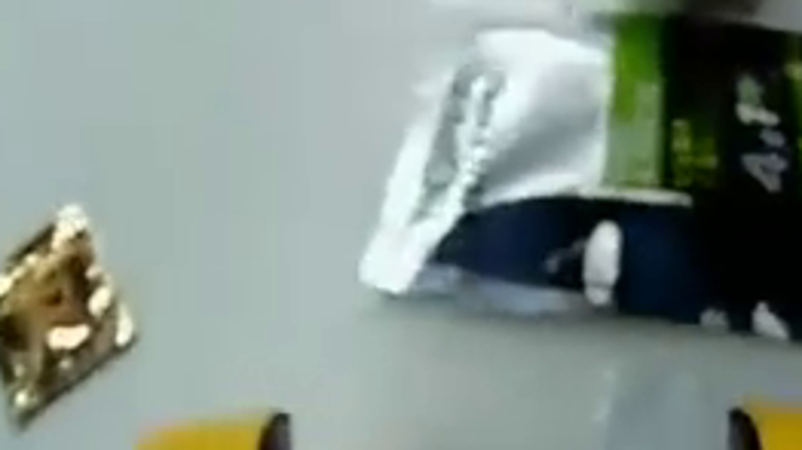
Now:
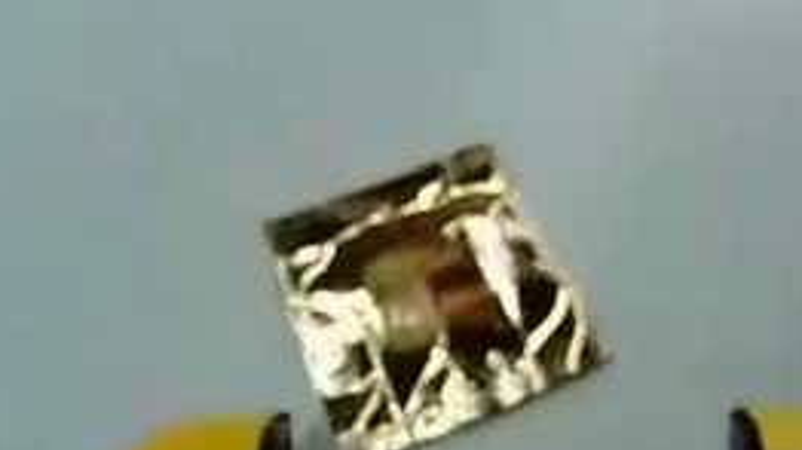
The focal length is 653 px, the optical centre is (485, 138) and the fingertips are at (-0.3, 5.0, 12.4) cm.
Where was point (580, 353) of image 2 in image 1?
[119, 350]
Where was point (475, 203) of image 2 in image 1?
[70, 250]
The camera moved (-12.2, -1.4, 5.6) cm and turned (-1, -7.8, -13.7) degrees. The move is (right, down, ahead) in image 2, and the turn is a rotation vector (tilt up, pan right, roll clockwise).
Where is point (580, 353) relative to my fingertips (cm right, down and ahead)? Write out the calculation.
Match in image 1: (119, 350)
Lens distortion: too large to triangulate
Estimated depth ≈ 13.4 cm
Right of the camera ≈ 2.0 cm
Down from the camera ≈ 4.6 cm
Offset = (right, down, depth) − fingertips = (2.0, 4.6, 13.4) − (-0.3, 5.0, 12.4) = (2.3, -0.4, 1.0) cm
Is that point where the fingertips would close? maybe
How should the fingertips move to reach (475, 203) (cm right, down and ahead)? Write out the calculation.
Match in image 1: (70, 250)
Lens distortion: too large to triangulate
Estimated depth ≈ 15.8 cm
Right of the camera = (x − centre x) × depth / focal length = (475 − 485) × 15.8 / 653 = -0.2 cm
Down from the camera = (y − centre y) × depth / focal length = (203 − 138) × 15.8 / 653 = 1.6 cm
Offset = (right, down, depth) − fingertips = (-0.2, 1.6, 15.8) − (-0.3, 5.0, 12.4) = (0.1, -3.4, 3.4) cm
Is that point where the fingertips would close? no
